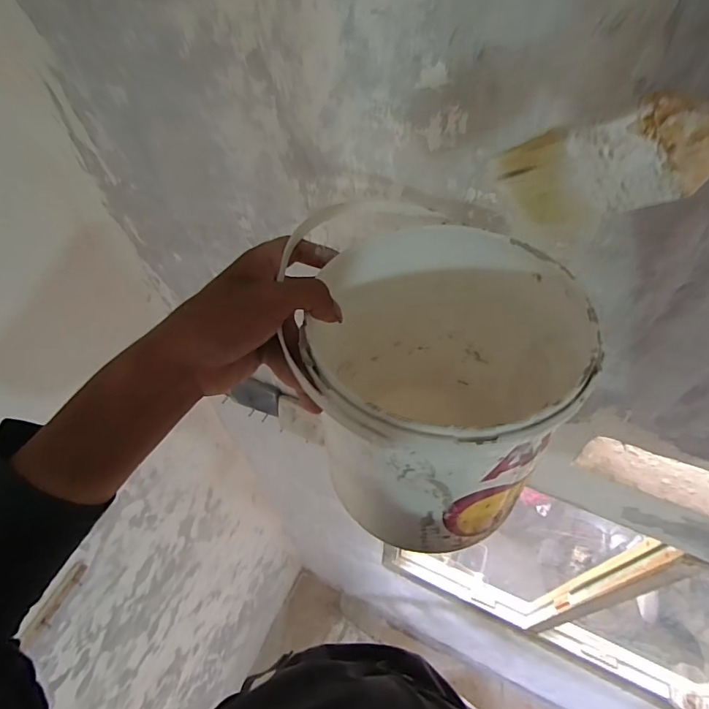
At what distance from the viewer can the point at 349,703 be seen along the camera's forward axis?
360 mm

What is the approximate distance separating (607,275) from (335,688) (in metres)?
0.42

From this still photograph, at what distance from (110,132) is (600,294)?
1.746ft

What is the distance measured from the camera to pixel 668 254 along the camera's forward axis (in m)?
0.34

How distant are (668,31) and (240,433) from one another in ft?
3.65

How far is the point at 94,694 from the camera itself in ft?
3.31

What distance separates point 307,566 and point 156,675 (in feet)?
3.38

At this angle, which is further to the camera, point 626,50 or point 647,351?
point 647,351

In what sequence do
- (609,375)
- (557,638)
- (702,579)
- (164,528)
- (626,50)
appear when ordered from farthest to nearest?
(702,579) > (557,638) > (164,528) > (609,375) > (626,50)

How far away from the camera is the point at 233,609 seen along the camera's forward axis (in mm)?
1609

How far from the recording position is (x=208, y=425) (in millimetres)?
1042

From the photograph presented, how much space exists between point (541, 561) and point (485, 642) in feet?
2.55

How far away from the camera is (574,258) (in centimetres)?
37.3

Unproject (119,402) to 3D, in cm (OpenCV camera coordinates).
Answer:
(-13.4, 2.7, 25.6)

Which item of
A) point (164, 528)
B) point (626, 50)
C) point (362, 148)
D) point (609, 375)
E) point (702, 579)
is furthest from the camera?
point (702, 579)

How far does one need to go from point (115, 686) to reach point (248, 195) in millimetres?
1233

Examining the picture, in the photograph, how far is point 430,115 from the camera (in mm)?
336

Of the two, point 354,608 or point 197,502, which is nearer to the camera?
point 197,502

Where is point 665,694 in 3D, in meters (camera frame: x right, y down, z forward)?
(0.839, 0.915, 1.207)

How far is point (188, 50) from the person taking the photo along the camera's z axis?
37.8cm

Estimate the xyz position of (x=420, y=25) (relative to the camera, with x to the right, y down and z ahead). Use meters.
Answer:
(0.044, -0.217, 0.294)

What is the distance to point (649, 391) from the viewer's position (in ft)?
1.46

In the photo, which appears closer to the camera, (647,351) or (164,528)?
(647,351)
